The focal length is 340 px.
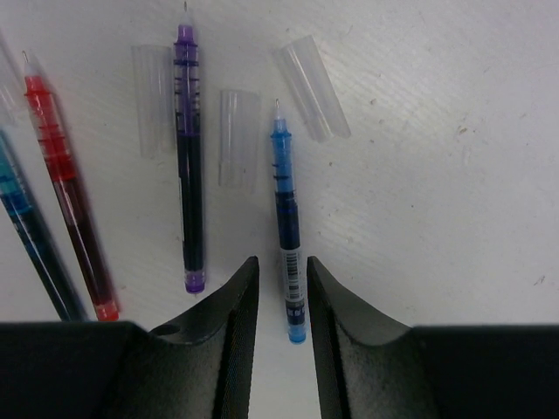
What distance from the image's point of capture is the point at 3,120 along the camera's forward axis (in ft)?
0.447

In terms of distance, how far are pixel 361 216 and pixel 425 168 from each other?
1.43 inches

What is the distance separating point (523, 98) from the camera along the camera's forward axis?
0.482ft

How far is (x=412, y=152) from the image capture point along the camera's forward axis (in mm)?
153

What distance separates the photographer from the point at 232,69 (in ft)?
0.442

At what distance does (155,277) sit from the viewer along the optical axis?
170 millimetres

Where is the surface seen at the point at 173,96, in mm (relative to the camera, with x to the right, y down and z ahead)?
(-45, -47, 137)

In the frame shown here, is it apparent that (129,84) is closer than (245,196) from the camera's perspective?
Yes

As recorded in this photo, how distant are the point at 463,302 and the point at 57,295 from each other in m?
0.210

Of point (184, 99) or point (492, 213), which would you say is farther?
point (492, 213)

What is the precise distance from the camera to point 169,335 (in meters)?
0.069

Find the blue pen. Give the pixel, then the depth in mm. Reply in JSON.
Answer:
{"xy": [286, 196], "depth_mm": 150}

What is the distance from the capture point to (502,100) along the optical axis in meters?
0.147

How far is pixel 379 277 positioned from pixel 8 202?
17.4cm

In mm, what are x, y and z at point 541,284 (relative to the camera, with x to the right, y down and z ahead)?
(141, 38, 188)

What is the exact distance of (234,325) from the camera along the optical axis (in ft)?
0.265

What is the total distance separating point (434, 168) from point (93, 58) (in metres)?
0.149

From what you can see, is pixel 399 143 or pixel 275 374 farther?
pixel 275 374
